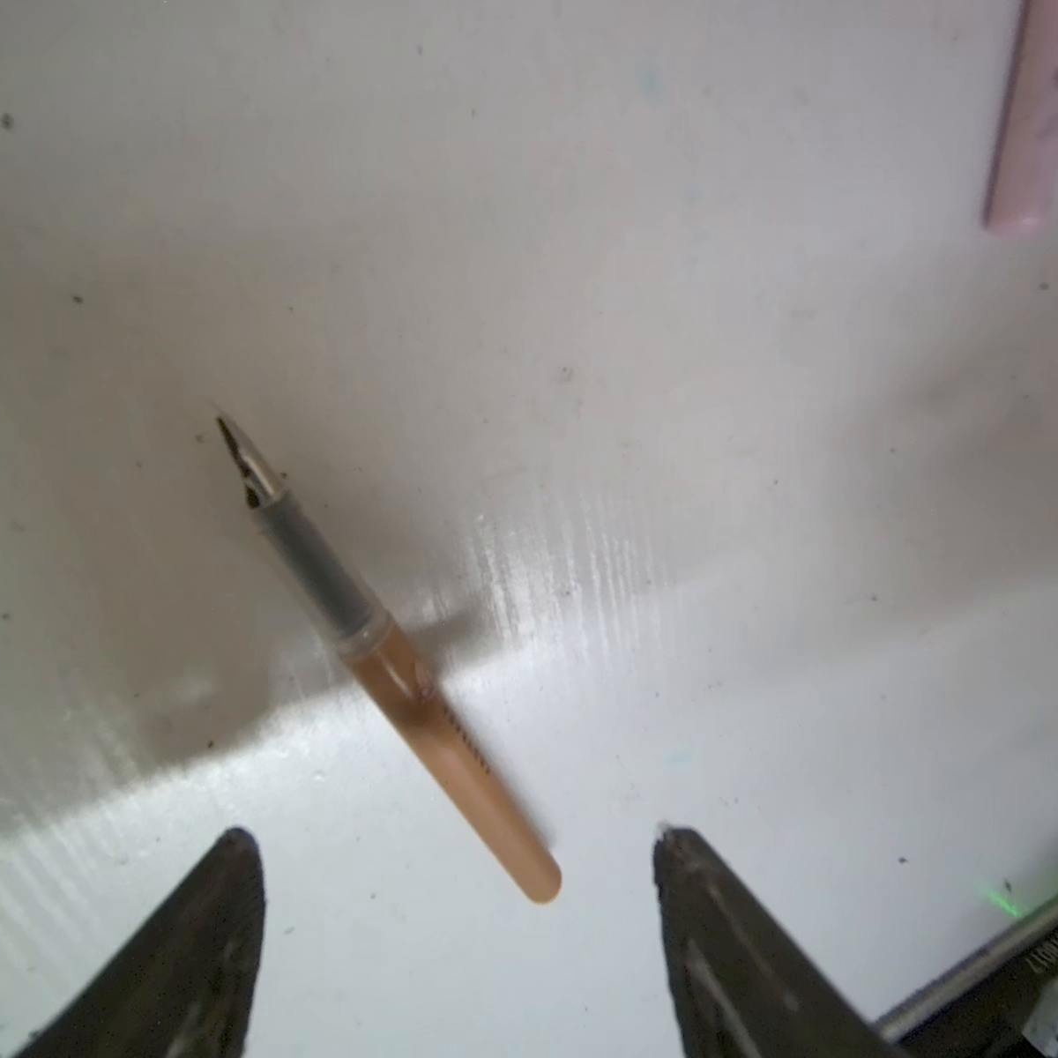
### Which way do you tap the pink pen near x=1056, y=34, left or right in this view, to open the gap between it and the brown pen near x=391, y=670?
right

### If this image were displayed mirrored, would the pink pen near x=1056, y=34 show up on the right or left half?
left

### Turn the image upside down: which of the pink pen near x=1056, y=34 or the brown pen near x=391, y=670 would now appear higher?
the brown pen

